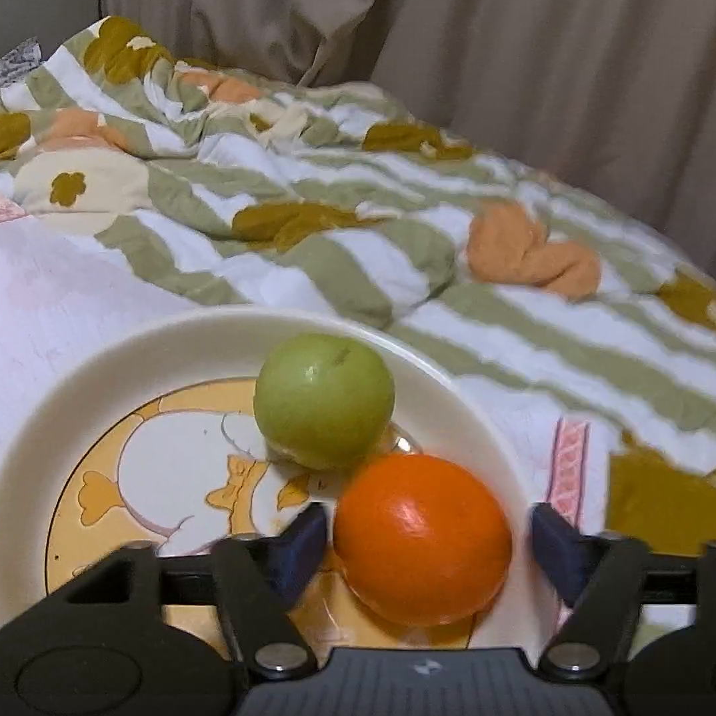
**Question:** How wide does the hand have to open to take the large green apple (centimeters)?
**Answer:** 5.1 cm.

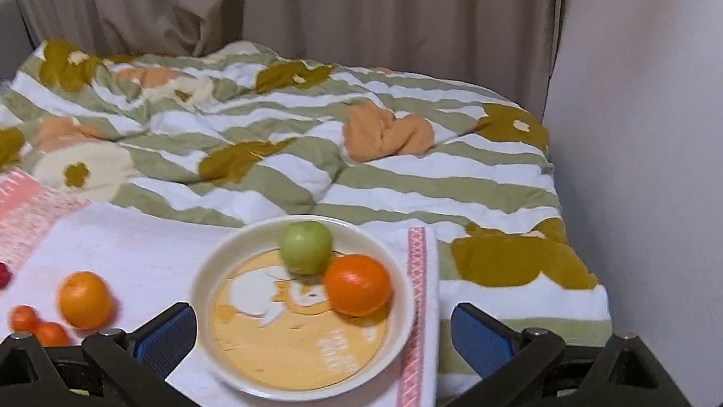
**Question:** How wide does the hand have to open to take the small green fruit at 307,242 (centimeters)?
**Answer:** 5.0 cm.

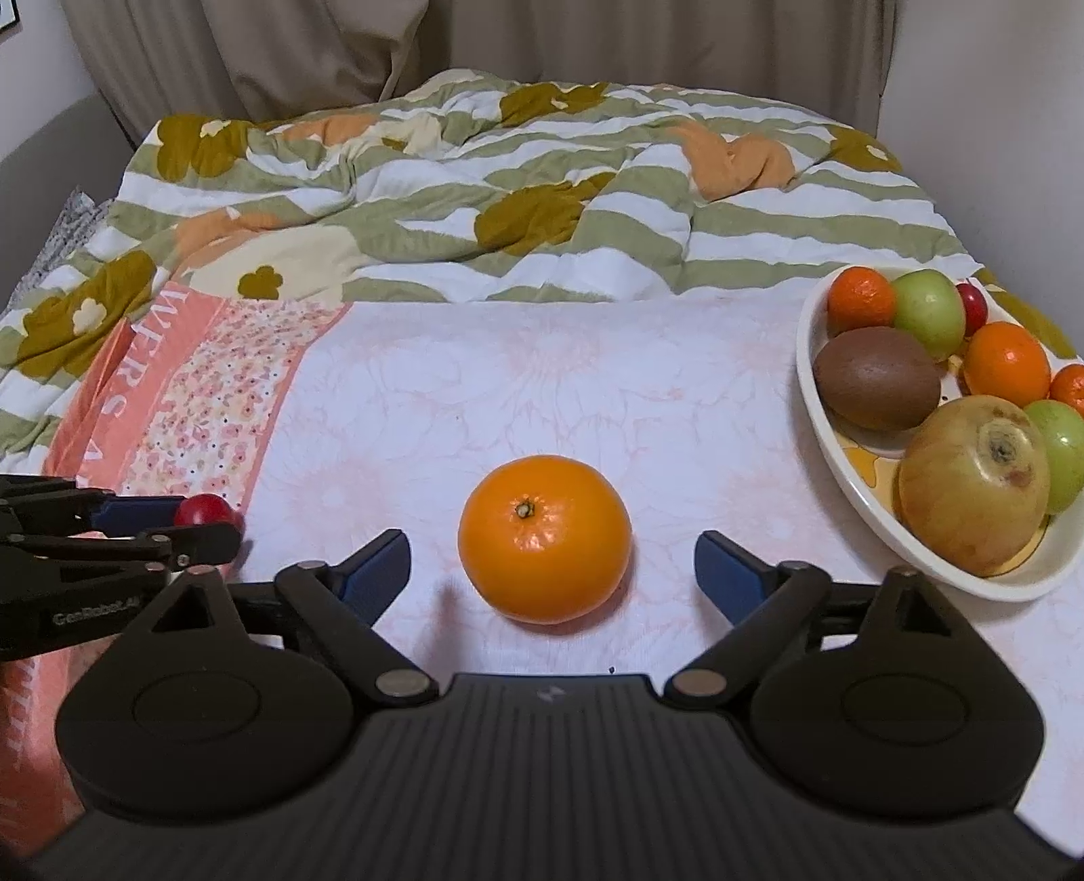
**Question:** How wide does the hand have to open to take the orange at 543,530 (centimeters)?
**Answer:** 5.7 cm.

